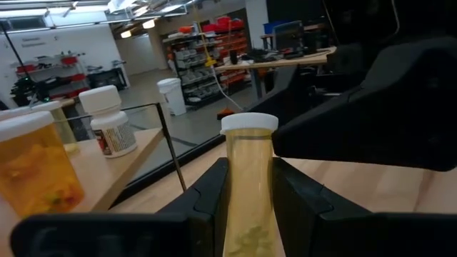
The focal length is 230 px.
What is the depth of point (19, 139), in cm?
13.2
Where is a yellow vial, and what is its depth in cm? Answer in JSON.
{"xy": [40, 185], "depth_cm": 14.4}
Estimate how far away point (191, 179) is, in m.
0.45
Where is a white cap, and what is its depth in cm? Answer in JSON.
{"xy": [246, 120], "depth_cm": 9.6}
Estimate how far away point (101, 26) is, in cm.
483.7
